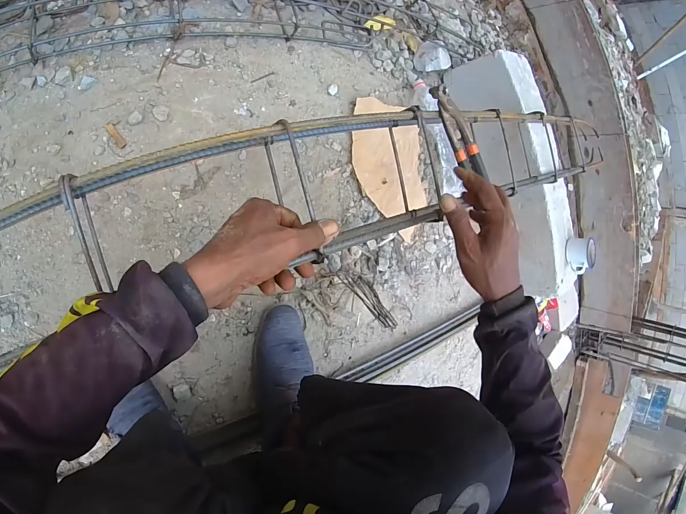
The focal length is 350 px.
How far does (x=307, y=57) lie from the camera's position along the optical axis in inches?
23.89

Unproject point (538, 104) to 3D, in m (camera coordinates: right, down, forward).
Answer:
(0.486, -0.374, 0.697)

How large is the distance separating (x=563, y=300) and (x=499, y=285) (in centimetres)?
98.5

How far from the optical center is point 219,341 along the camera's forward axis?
0.534 metres

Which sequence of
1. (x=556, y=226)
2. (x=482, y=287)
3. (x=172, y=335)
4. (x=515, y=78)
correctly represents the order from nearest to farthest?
(x=172, y=335) < (x=482, y=287) < (x=515, y=78) < (x=556, y=226)

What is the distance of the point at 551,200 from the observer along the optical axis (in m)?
0.716

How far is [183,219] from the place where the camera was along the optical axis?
50.3 cm

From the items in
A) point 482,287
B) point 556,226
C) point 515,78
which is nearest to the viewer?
point 482,287

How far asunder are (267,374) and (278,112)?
454 mm

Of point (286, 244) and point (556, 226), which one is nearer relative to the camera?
point (286, 244)

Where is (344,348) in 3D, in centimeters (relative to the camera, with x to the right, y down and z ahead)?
(0.4, 17.7, 66.5)

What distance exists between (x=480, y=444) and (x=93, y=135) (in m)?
0.612

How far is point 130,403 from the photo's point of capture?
0.409m

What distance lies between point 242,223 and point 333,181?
0.409 meters

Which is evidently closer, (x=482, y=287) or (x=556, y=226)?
(x=482, y=287)

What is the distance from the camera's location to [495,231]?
1.095 feet

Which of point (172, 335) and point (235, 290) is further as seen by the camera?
point (235, 290)

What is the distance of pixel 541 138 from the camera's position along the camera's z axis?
26.86 inches

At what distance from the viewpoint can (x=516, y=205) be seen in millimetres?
774

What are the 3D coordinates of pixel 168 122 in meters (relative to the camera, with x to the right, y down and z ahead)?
(-0.270, -0.225, 0.484)

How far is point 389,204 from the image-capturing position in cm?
71.7

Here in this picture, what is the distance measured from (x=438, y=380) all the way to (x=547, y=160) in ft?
1.952

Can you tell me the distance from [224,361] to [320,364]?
0.184 m
